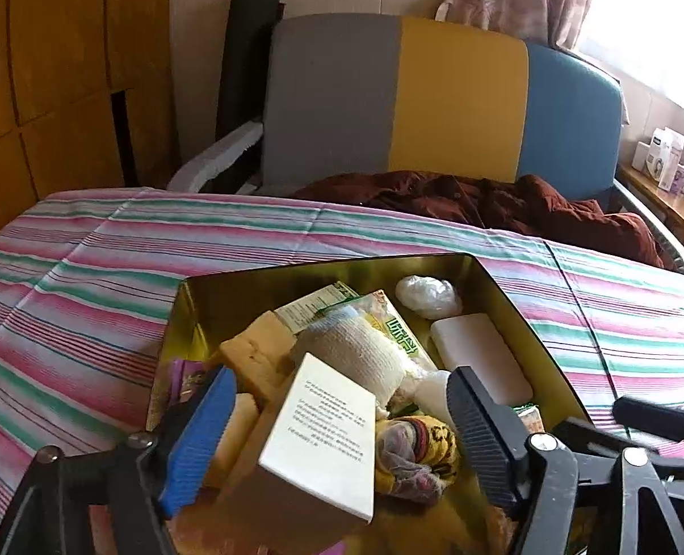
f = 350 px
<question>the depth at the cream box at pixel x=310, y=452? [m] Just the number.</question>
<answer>0.125</answer>
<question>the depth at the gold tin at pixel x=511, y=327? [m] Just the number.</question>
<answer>0.268</answer>
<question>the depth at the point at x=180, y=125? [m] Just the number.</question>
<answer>1.248</answer>
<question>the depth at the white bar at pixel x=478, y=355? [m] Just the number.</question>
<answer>0.267</answer>
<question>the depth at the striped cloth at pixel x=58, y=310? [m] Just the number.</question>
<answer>0.300</answer>
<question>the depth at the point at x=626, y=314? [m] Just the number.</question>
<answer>0.350</answer>
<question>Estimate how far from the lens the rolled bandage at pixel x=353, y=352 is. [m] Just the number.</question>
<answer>0.216</answer>
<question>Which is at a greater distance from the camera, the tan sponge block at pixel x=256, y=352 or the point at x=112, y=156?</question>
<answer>point at x=112, y=156</answer>
